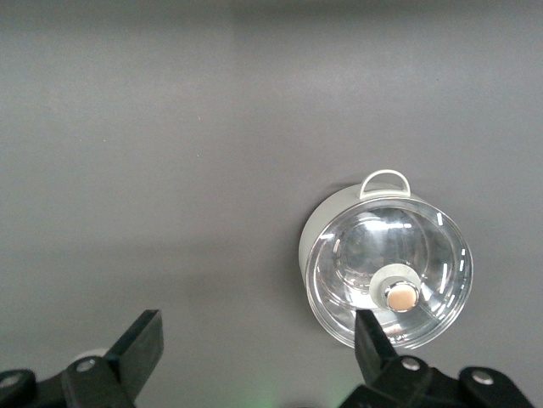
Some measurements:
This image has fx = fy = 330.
| the spot at (x=71, y=78) z-depth (cm) | 55 |
| estimated depth of the spot at (x=181, y=183) (cm) | 58 |
| lens-to-spot at (x=405, y=93) distance (cm) | 54 |
| depth reading for the spot at (x=329, y=284) (cm) | 54 |
